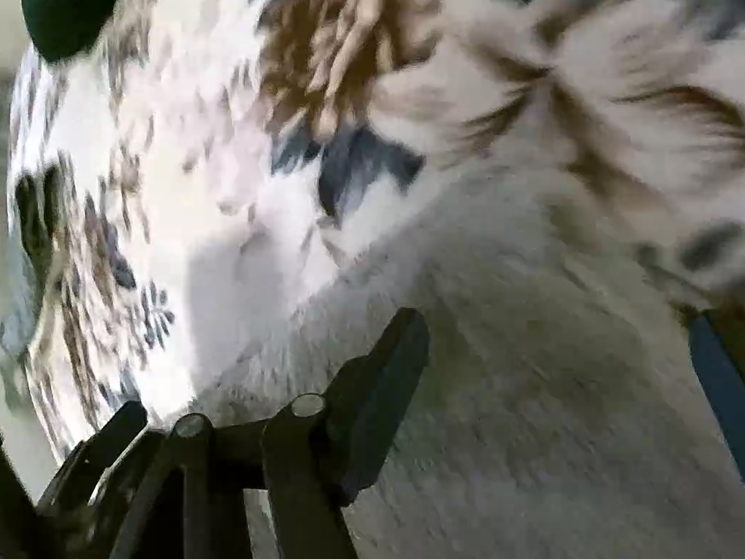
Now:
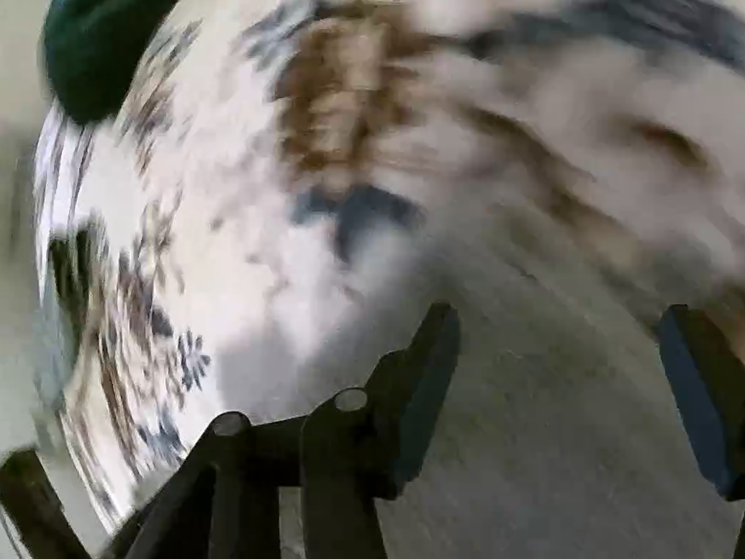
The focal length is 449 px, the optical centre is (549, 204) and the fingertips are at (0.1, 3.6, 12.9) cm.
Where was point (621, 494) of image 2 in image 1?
[639, 497]
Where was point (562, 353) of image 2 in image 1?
[577, 333]
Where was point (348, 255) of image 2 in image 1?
[334, 208]
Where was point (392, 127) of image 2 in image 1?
[396, 67]
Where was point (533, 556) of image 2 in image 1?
[531, 555]
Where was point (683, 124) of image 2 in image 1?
[725, 90]
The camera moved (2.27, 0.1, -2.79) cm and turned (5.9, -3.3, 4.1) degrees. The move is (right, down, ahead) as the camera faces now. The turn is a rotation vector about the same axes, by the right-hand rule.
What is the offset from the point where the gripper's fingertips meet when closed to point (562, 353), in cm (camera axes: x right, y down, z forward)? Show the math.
Match in image 1: (577, 333)
Lens distortion: small
With the camera's turn undone = (577, 333) rotated by (-5.9, 3.3, -4.1) degrees = (616, 382)
Shift in x = 616 - 562 = 54 px
Pixels from centre = 616 - 549 = 67 px
Depth = (focal length * move right - pixels from centre * move ahead) / shift = (449 * 2.27 - 67 * (-2.79)) / 54 = (1019.23 - (-186.93)) / 54 = 1206.16 / 54 = 22.3 cm
Right of the camera ~ 0.7 cm
Down from the camera ~ 7.7 cm
From the fingertips = (right, down, depth) - fingertips = (0.7, 7.7, 22.3) - (0.1, 3.6, 12.9) = (0.6, 4.1, 9.4) cm
If I closed now, would that point be between the fingertips? no
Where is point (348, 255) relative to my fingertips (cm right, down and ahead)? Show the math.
Match in image 1: (334, 208)
Lens distortion: significant, but it mostly cancels in the depth
With the camera's turn undone = (334, 208) rotated by (-5.9, 3.3, -4.1) degrees = (366, 268)
Shift in x = 366 - 348 = 18 px
Pixels from centre = 366 - 549 = -183 px
Depth = (focal length * move right - pixels from centre * move ahead) / shift = (449 * 2.27 - (-183) * (-2.79)) / 18 = (1019.23 - 510.57) / 18 = 508.66 / 18 = 28.3 cm
Right of the camera ~ -13.8 cm
Down from the camera ~ 3.5 cm
From the fingertips = (right, down, depth) - fingertips = (-13.8, 3.5, 28.3) - (0.1, 3.6, 12.9) = (-13.9, -0.1, 15.4) cm
If I closed now, would that point be between the fingertips? no
